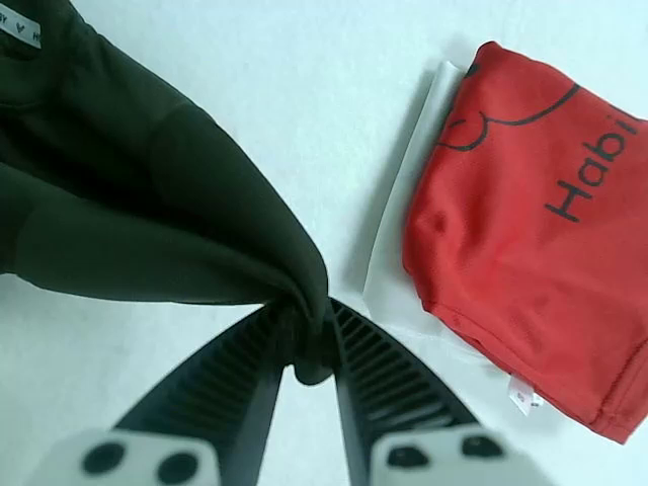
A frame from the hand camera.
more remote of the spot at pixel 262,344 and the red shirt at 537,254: The red shirt at 537,254.
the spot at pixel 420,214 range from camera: 21.6 centimeters.
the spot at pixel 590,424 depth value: 22.9 centimeters.
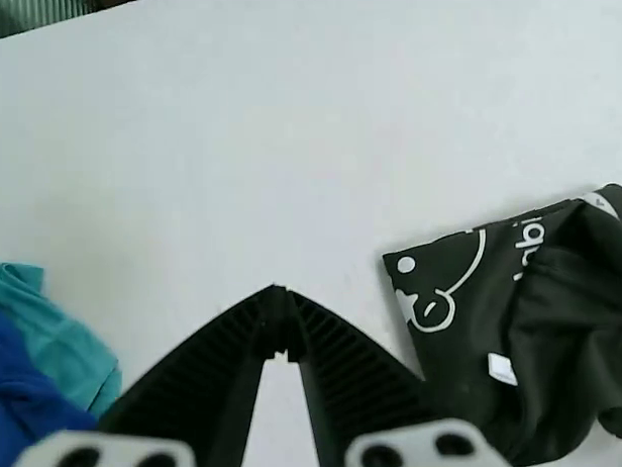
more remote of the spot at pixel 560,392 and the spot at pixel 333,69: The spot at pixel 333,69.
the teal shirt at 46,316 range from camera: 32.2 centimeters.
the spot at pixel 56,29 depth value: 38.5 centimeters.
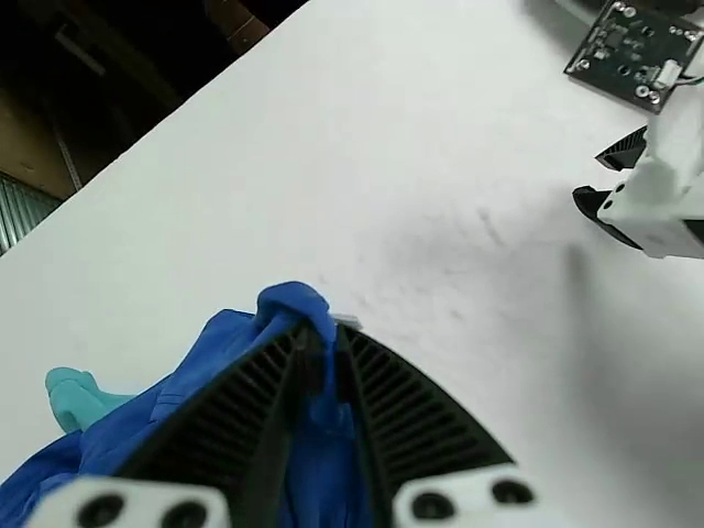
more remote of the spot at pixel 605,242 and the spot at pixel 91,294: The spot at pixel 91,294.
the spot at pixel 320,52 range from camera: 47.2 centimeters.
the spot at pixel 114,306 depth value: 45.4 centimeters.
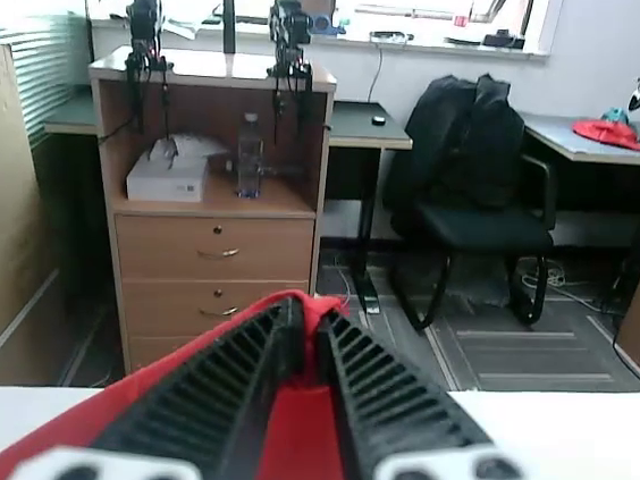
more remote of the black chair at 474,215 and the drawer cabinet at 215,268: The black chair.
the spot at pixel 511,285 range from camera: 219.8 centimeters.
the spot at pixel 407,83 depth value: 222.9 centimeters.
